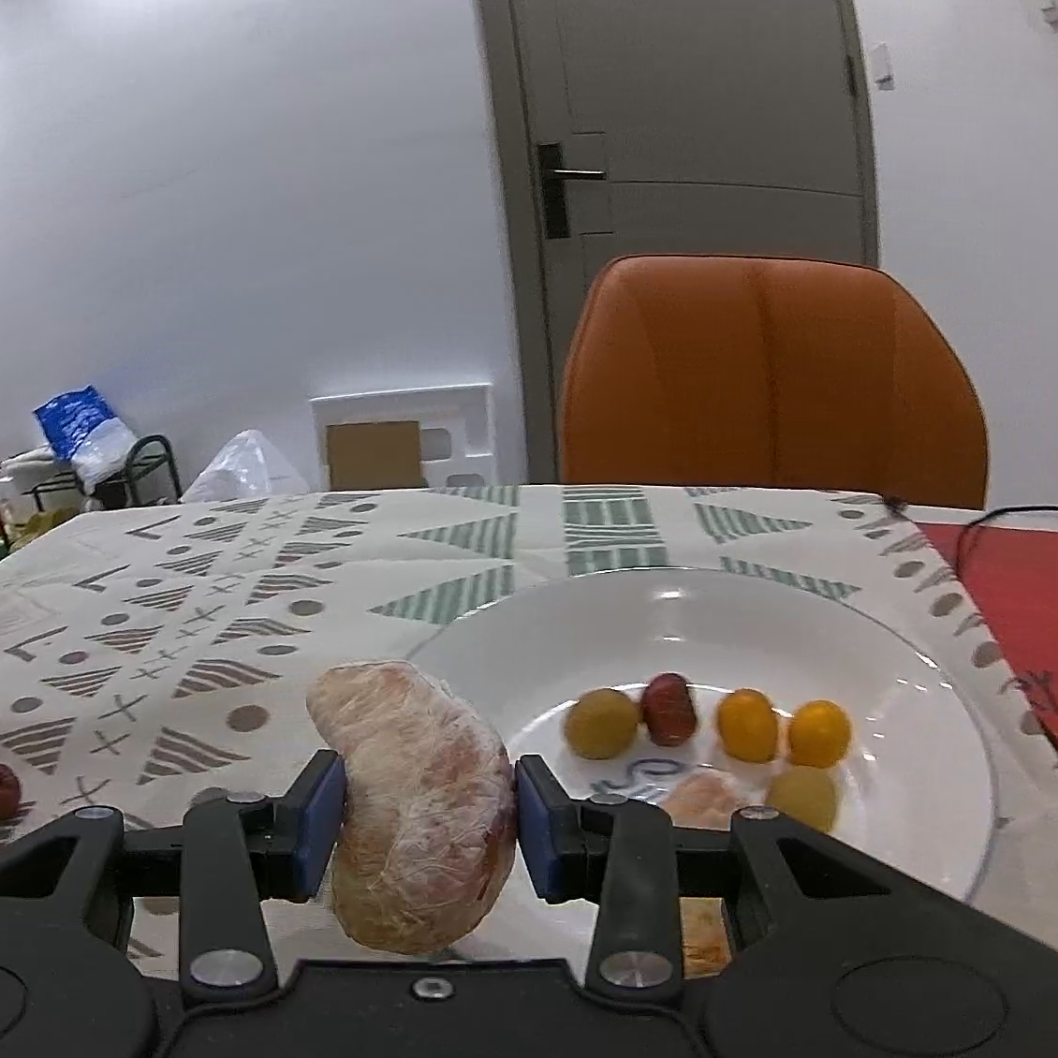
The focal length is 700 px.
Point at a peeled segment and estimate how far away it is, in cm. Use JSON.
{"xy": [425, 849], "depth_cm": 11.6}
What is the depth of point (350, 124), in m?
1.372
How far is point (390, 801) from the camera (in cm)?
12.3
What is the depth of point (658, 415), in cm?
63.4
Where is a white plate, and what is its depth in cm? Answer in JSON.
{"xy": [915, 773], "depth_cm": 18.5}
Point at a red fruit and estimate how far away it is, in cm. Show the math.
Pixel: (670, 718)
Edge pixels: (657, 675), (677, 745)
Apparent size = √((677 − 657)² + (745 − 675)²) = 73 px
Physical size ≈ 2.6 cm
Depth = focal length × physical size ÷ apparent size = 700 × 2.6 ÷ 73 = 24.9 cm
